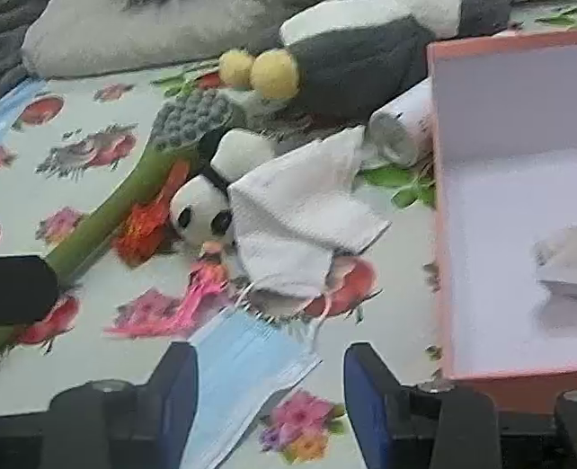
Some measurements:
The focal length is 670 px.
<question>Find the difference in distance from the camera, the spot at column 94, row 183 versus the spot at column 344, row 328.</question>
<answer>22.4 cm</answer>
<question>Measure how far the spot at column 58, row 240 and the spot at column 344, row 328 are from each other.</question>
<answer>32.1 cm</answer>
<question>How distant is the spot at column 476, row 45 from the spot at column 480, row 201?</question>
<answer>13.1 cm</answer>
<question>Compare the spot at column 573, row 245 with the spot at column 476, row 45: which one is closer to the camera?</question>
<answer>the spot at column 573, row 245</answer>
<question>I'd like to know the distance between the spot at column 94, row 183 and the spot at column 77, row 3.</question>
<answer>45.3 cm</answer>
